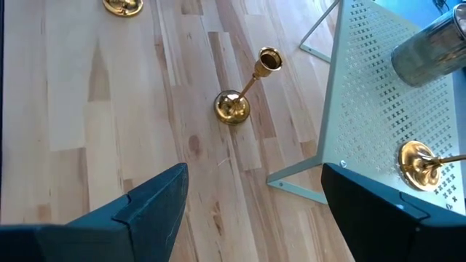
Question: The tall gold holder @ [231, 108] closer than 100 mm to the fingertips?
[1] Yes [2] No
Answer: 2

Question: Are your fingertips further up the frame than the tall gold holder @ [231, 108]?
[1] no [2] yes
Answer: 1

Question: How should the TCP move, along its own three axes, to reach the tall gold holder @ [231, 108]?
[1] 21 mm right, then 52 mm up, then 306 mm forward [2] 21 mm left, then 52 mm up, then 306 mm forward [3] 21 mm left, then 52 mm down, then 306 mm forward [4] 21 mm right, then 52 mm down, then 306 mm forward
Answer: 3

